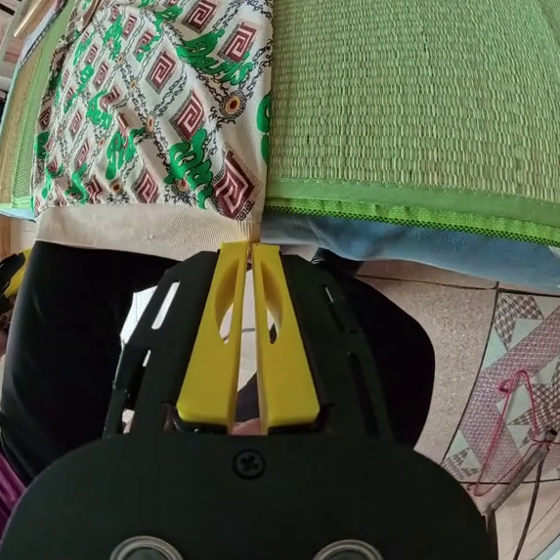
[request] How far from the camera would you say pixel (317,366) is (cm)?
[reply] 7.4 cm
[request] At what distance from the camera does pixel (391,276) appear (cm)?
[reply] 67.7 cm
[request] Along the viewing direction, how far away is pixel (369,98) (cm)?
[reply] 15.5 cm
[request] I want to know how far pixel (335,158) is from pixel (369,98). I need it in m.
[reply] 0.051 m
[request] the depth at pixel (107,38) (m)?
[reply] 0.267 m
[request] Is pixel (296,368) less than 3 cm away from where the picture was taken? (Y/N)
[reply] N
